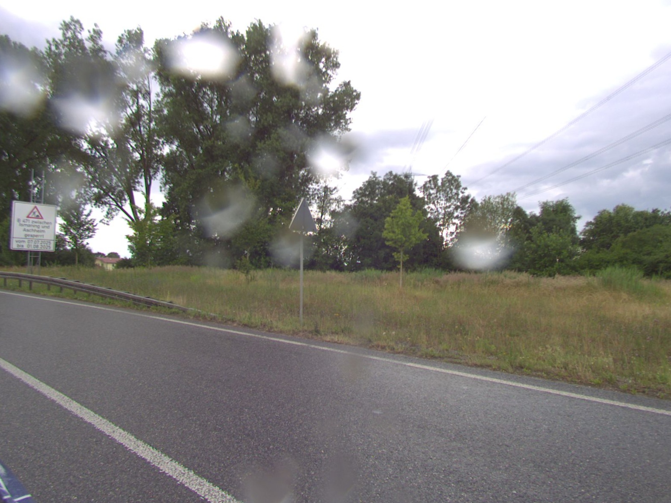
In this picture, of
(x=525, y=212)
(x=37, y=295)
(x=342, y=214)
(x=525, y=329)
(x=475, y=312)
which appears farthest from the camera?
(x=342, y=214)

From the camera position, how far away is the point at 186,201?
5187 cm

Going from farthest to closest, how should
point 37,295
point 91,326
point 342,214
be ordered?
point 342,214, point 37,295, point 91,326

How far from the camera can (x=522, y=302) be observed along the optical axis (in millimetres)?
16544

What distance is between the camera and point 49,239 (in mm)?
23066

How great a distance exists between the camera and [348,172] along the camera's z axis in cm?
5368

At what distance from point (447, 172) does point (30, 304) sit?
109 feet

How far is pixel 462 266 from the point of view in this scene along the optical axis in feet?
129

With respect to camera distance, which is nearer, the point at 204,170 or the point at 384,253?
the point at 384,253

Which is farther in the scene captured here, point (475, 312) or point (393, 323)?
point (475, 312)

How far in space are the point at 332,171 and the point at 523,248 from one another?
23.8m

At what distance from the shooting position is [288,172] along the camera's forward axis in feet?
160

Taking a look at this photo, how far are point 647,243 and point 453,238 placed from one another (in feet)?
48.1

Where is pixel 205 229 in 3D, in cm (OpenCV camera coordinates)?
(-1503, -253, 4898)

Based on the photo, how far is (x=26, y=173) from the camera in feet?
189

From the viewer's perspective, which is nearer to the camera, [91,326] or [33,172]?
[91,326]

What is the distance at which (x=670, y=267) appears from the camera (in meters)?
27.1

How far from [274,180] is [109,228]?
88.2 feet

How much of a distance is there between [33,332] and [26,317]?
8.86 ft

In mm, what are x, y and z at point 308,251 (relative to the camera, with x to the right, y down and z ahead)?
(-2760, 2, 43169)

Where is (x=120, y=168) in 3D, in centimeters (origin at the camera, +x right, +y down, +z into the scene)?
(-2489, -934, 4859)

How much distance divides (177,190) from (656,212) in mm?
49453

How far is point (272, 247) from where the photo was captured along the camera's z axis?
42.1 metres
